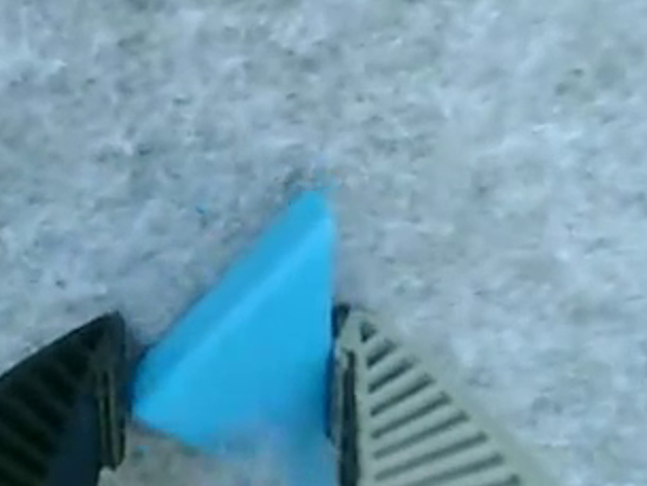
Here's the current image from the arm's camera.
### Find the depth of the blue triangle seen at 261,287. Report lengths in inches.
5 in

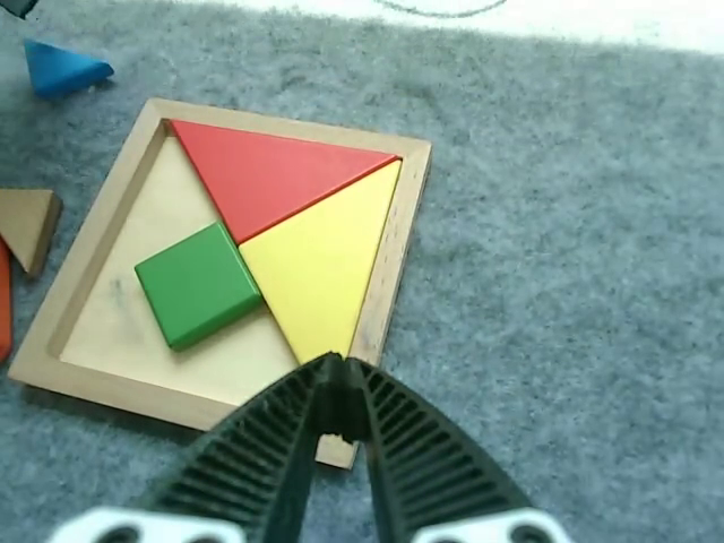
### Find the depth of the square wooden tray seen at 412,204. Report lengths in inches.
7 in

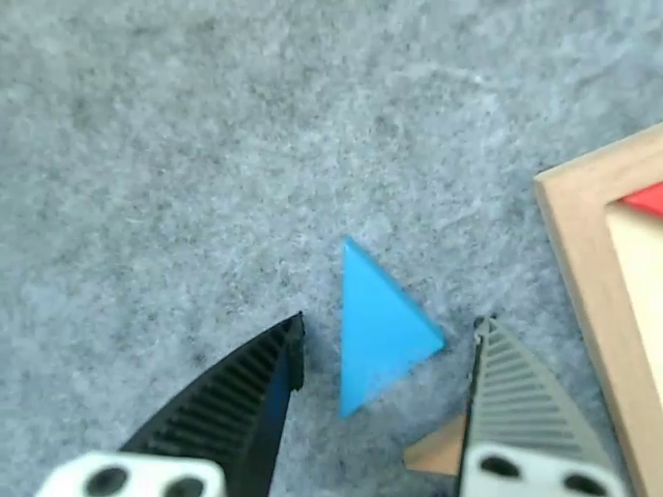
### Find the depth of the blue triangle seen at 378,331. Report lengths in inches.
4 in

